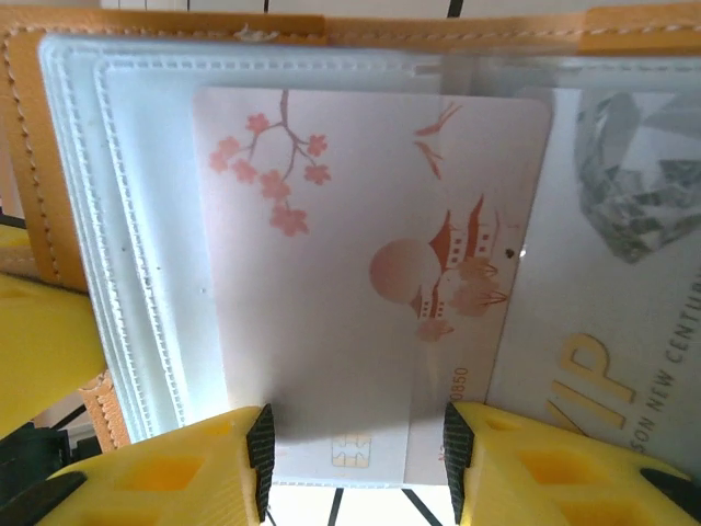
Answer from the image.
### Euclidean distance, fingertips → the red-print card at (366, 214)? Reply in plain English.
Straight-line range from the fingertips to the red-print card at (366, 214): 47 millimeters.

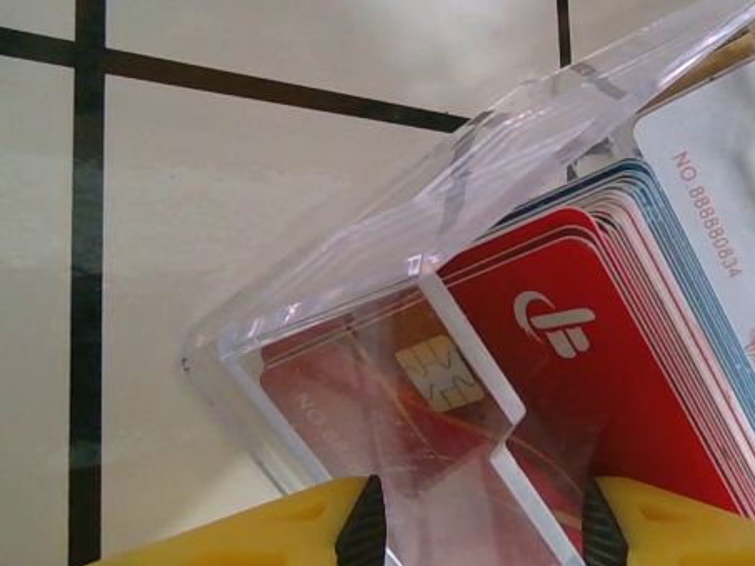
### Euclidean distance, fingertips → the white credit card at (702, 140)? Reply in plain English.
Straight-line range from the fingertips to the white credit card at (702, 140): 68 millimeters.

